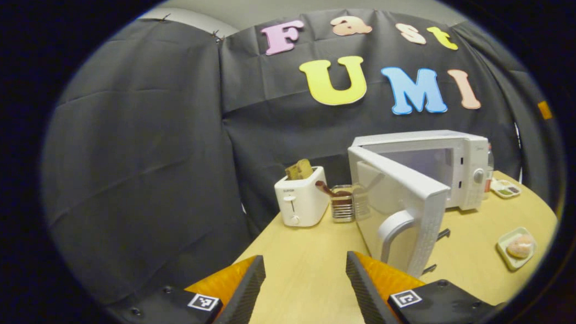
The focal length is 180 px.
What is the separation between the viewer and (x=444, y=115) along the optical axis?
2.268ft

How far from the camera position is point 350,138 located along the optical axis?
87.3 centimetres

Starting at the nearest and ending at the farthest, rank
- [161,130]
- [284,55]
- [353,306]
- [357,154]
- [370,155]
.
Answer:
[353,306], [370,155], [357,154], [161,130], [284,55]

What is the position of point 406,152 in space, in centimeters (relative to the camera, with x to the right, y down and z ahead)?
(33.7, -4.1, 42.2)

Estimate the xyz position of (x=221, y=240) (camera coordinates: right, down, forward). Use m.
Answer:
(-0.368, 0.466, 0.815)

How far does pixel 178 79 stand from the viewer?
0.699m

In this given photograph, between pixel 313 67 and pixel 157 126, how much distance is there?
86.9 cm

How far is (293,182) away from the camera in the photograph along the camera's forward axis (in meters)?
0.576

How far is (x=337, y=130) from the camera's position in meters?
0.884

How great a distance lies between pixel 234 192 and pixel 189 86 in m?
0.733

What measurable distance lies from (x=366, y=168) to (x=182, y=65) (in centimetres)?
106.3

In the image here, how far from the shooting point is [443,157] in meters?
0.401

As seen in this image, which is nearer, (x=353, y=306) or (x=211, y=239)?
(x=353, y=306)

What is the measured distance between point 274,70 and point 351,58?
0.457 metres

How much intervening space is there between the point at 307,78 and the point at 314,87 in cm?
8.0

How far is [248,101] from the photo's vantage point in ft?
3.121

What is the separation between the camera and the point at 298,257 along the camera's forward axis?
406 millimetres

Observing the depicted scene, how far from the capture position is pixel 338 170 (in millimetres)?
899

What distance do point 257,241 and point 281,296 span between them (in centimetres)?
27.1

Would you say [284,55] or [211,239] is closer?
[211,239]

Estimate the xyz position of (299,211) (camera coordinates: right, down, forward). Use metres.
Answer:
(0.036, 0.186, 0.560)

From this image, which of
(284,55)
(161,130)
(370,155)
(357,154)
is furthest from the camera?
(284,55)
